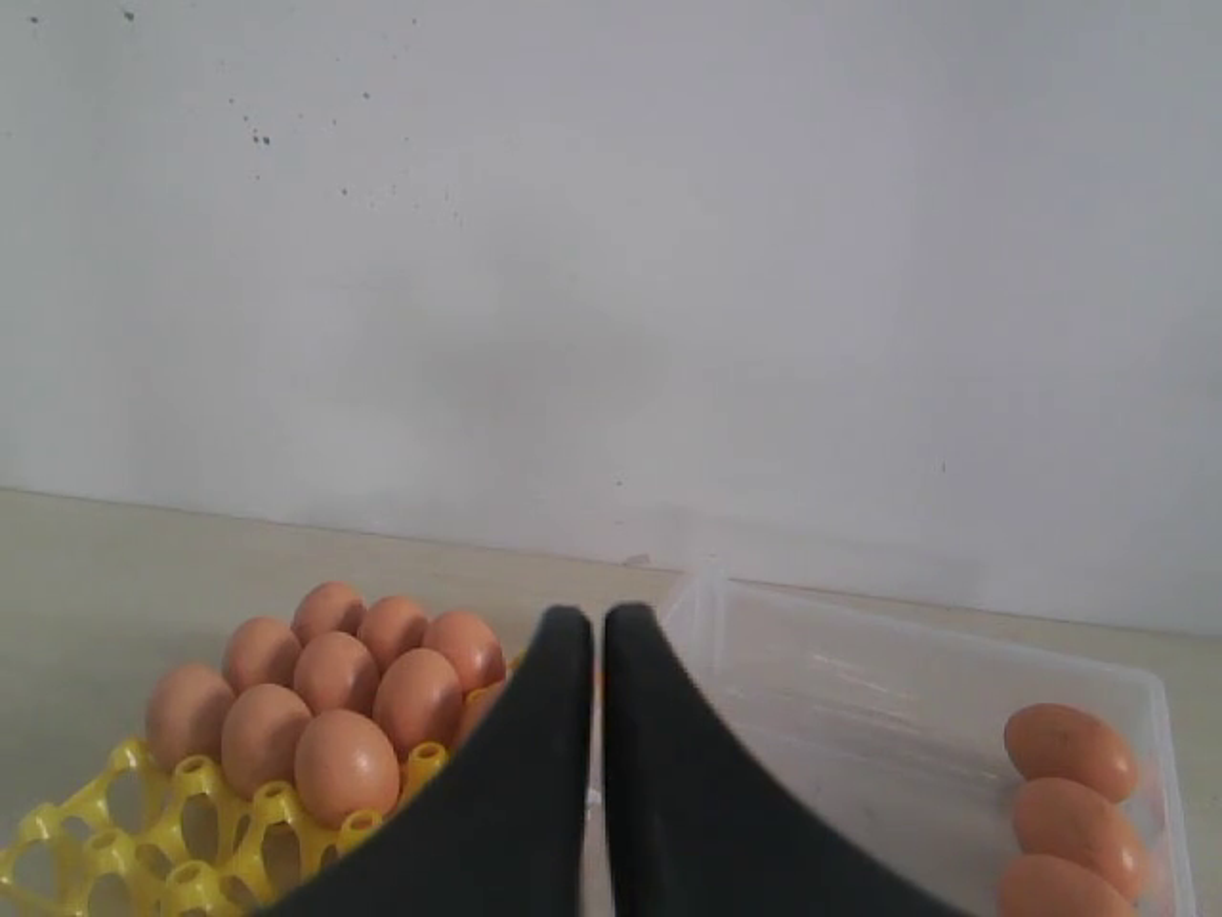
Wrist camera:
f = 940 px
1. Hooking the brown egg seen at (193, 696) and towing it rightward across the picture would take it which way, away from the centre or toward the centre?
toward the centre
2. Would you need to add to the brown egg seen at (193, 696)'s x-coordinate to reach the centre's x?
yes
